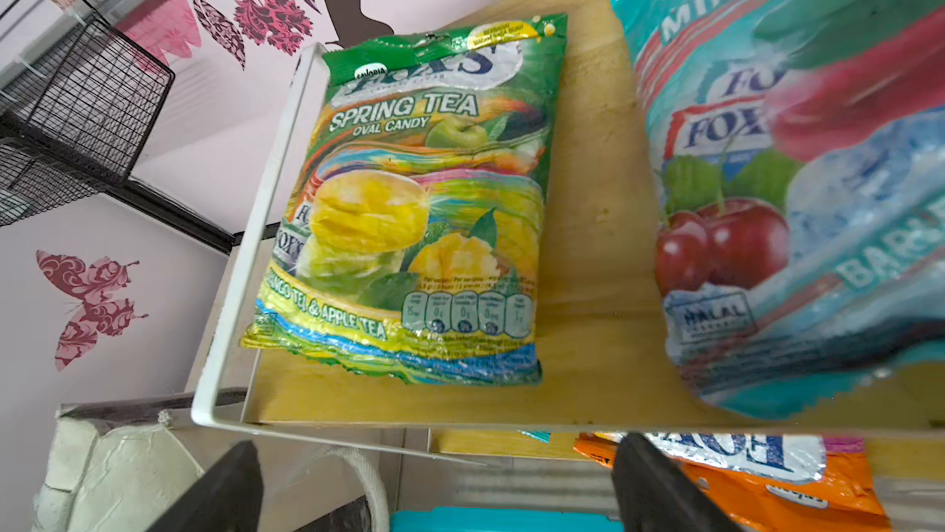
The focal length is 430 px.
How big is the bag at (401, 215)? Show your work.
True size ≈ 14.6 cm
Edges: (390, 374), (415, 36)
Size in pixels = √((415 − 390)² + (374 − 36)²) = 339 px
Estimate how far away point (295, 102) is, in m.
0.243
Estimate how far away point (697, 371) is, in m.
0.100
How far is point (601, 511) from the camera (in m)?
0.310
